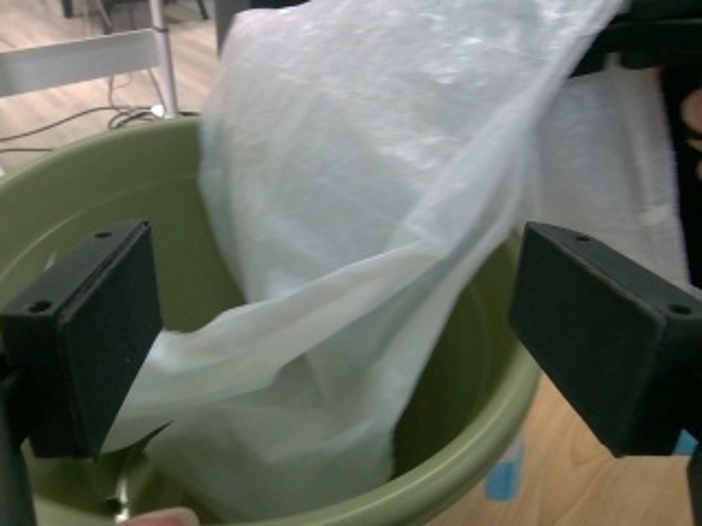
1. Is point (244, 132) at less than 10 cm from the camera? Write 1 for yes and 0 for no.
0
2. Out of point (597, 371) and point (336, 242), which is closer in?
point (597, 371)
3. Report the depth value at point (659, 336). I need it in centimetres.
6.9
4. Does point (216, 270) or point (483, 82) sit farther from the camera?
point (216, 270)
5. In the actual world, point (336, 242) is how far from point (659, 336), in centimetres?
11.8
6. So is point (481, 60) further from the camera than 7 cm, would you say? Write 1 for yes and 0 for no.
1
